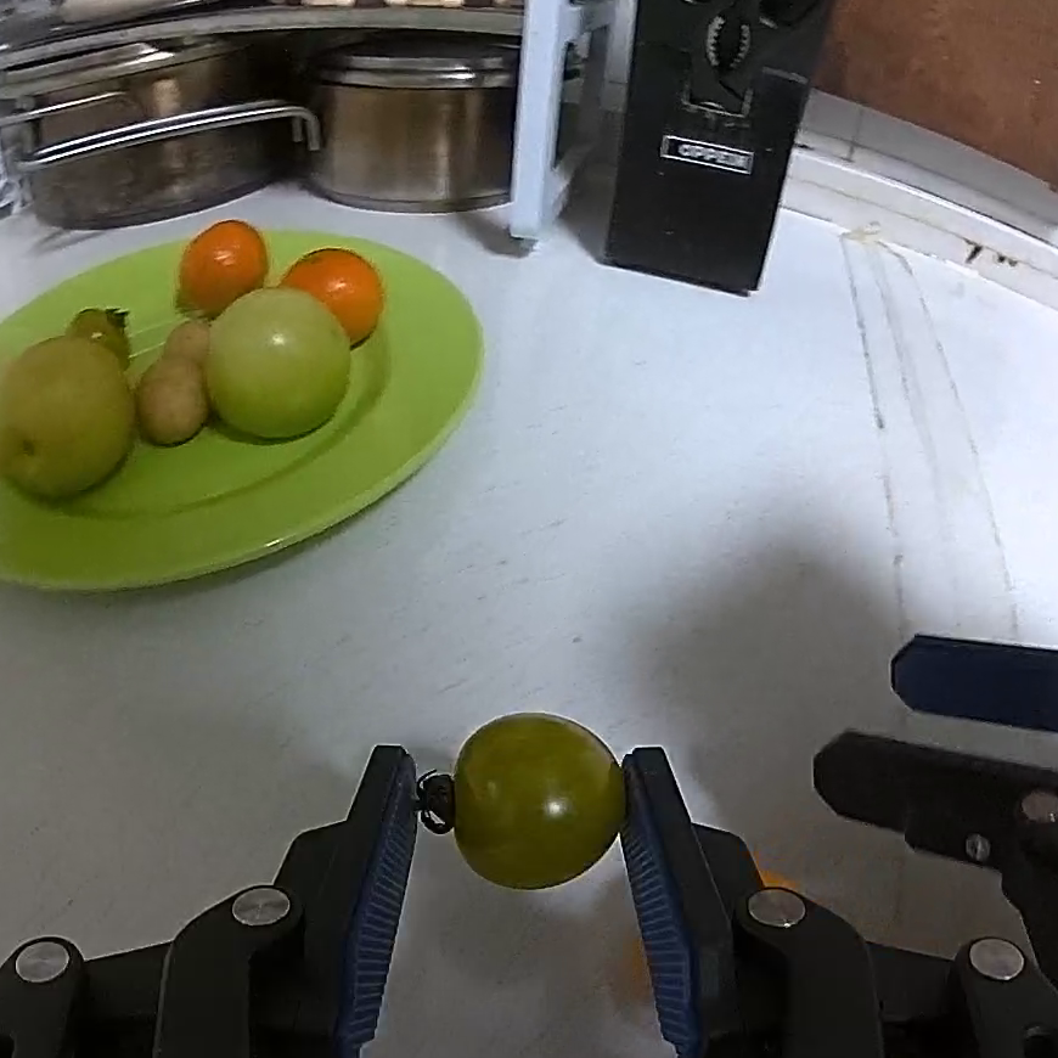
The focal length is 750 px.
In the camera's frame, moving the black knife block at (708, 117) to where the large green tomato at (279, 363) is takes 0.161 metres left, 0.147 metres down and 0.077 metres back.
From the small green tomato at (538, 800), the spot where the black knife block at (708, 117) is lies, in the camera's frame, 0.085 metres right, 0.245 metres up and 0.186 metres forward.
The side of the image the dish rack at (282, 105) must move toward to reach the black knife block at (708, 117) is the right.
